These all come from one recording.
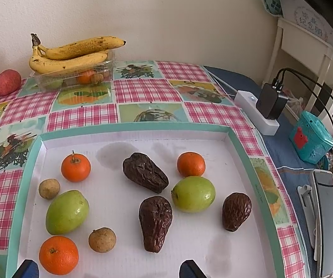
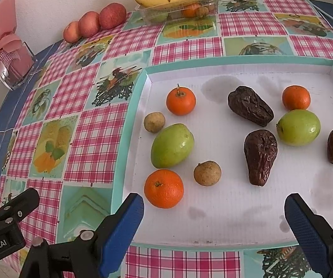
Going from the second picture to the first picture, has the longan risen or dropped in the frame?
dropped
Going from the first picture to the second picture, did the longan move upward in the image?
yes
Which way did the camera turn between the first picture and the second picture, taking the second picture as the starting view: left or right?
right
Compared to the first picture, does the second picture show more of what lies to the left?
yes
